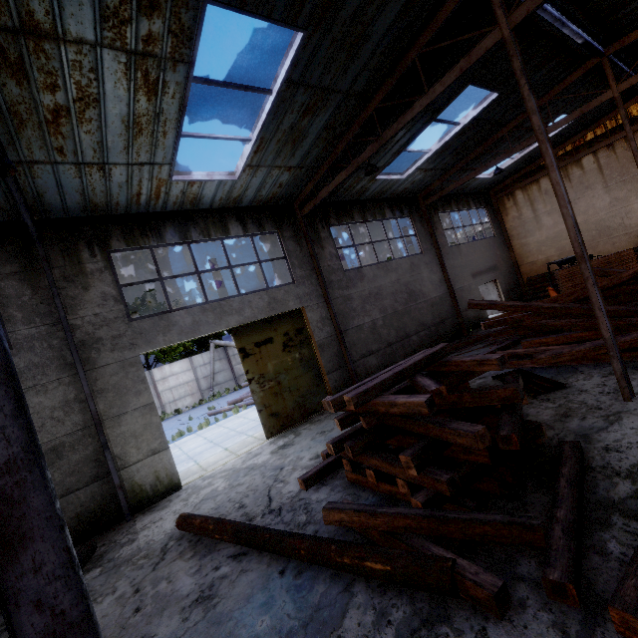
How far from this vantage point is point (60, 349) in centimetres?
788

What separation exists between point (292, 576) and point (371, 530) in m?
1.23

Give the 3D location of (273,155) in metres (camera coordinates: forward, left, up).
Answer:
(9.24, 1.31, 4.75)

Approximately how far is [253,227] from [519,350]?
9572 mm

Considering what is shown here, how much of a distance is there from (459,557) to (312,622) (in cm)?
181

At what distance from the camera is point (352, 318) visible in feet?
43.0

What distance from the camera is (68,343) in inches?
307

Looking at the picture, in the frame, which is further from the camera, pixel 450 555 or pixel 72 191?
pixel 72 191

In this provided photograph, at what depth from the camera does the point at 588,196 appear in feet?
58.5

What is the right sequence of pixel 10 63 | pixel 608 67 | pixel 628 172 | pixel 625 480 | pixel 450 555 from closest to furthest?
pixel 450 555, pixel 625 480, pixel 10 63, pixel 608 67, pixel 628 172

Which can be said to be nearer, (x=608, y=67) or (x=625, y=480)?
(x=625, y=480)

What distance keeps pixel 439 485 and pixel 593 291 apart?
466cm

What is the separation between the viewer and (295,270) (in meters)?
12.0

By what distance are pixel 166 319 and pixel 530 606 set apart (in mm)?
9406

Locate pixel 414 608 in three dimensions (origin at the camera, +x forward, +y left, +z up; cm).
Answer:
(339, -101, -308)

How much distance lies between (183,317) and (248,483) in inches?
198

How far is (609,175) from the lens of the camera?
16969mm

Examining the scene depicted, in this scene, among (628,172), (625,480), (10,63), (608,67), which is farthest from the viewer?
(628,172)

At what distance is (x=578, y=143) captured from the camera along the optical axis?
57.7 ft

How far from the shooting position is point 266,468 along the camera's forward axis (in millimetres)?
8297

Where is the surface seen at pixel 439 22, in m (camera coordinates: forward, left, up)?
(6.82, -2.57, 6.34)

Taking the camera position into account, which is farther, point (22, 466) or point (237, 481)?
point (237, 481)

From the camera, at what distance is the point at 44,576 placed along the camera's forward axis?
1413 millimetres
